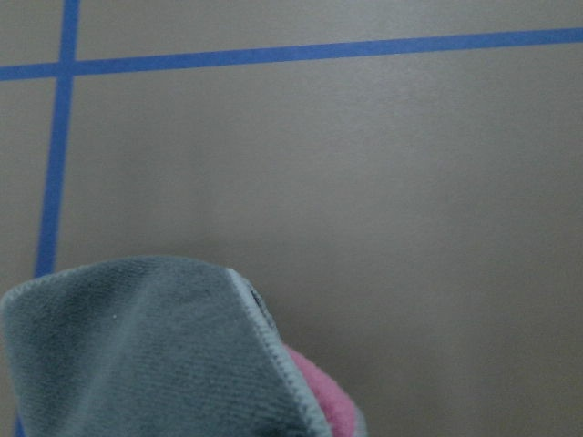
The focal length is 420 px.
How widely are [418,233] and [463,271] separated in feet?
0.098

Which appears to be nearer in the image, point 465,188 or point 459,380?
point 459,380

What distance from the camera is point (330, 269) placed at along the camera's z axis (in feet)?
0.728

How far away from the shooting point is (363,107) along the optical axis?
244mm

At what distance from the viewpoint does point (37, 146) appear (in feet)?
0.791

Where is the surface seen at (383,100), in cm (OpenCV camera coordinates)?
(5.3, -6.8, 24.5)

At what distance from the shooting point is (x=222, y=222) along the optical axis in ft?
0.750

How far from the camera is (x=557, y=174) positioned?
23.3 centimetres

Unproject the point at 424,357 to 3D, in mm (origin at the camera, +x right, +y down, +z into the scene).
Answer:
(66, 70, 211)

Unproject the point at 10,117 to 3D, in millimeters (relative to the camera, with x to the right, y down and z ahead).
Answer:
(-165, -58, 246)

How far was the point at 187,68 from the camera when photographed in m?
0.252

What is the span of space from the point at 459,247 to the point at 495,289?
27 millimetres

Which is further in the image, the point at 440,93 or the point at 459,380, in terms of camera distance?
the point at 440,93

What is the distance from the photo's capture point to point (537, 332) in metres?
0.213

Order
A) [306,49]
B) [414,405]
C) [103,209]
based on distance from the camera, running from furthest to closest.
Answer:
[306,49] > [103,209] > [414,405]

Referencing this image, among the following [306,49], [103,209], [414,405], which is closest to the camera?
[414,405]

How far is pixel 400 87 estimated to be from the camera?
0.810 ft

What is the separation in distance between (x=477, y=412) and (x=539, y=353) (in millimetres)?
44

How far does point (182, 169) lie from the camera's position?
0.236 m

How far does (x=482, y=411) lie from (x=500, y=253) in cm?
8.0

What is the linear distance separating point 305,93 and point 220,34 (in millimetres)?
66

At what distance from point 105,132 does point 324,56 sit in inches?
5.36

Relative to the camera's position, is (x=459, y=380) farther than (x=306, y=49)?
No
